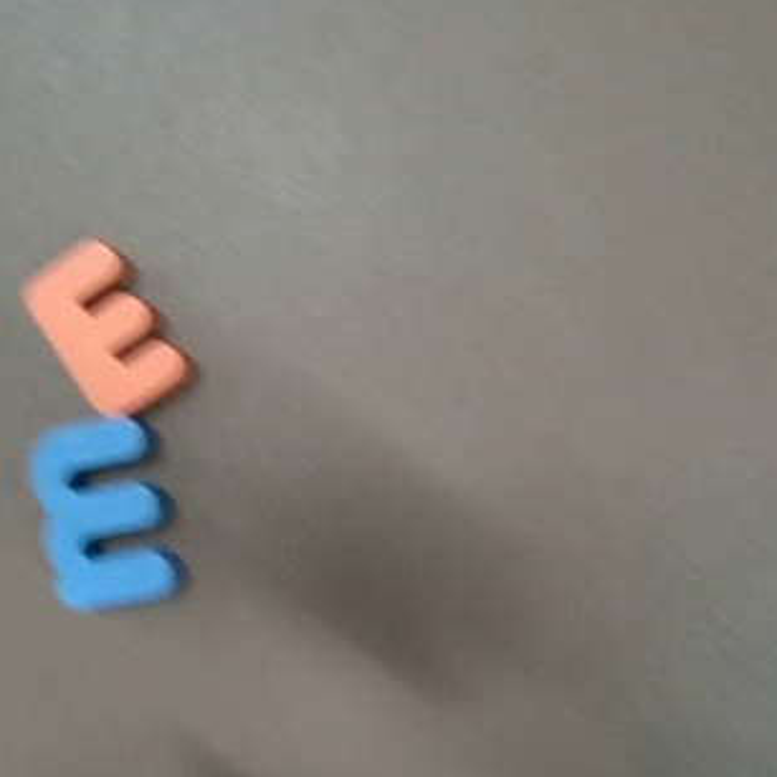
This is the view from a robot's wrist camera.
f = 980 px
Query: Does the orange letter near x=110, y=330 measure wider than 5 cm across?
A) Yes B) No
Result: B) No
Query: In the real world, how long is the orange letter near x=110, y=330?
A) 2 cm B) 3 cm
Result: B) 3 cm
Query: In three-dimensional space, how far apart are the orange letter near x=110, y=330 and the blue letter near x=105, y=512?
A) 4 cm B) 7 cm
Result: A) 4 cm
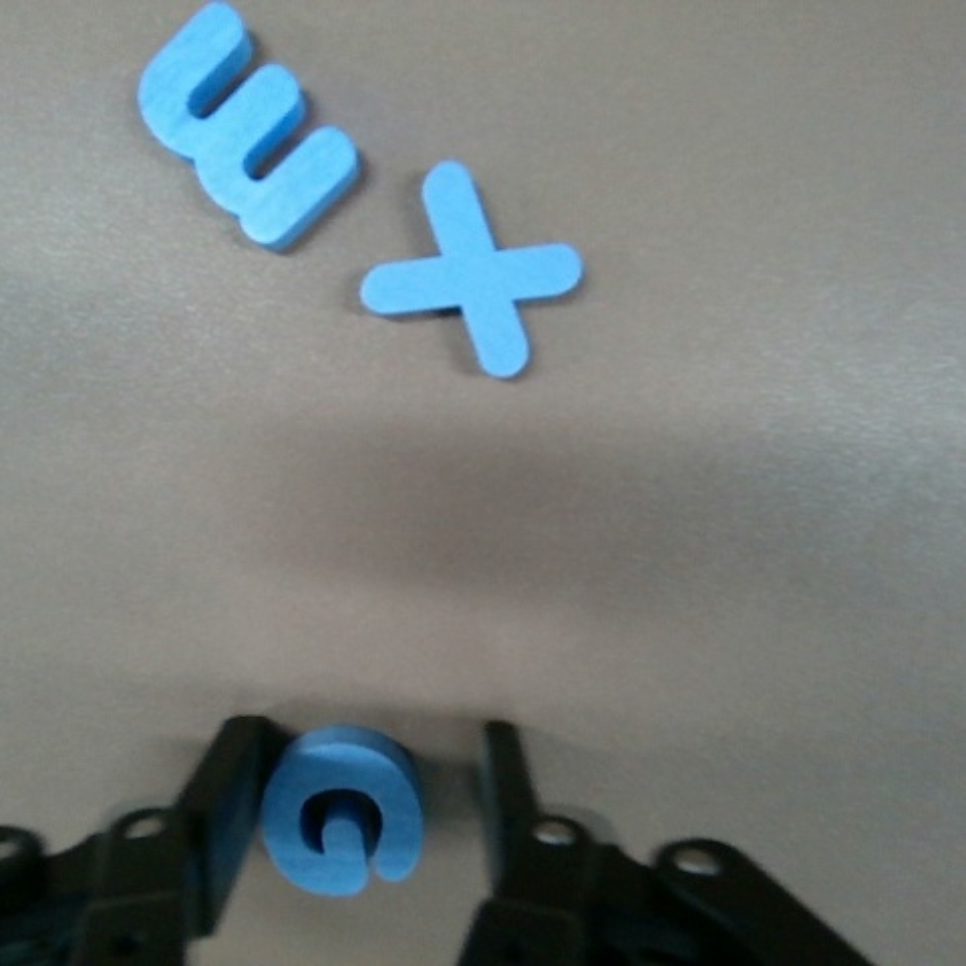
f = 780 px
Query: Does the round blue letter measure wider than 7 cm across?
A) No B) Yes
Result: A) No
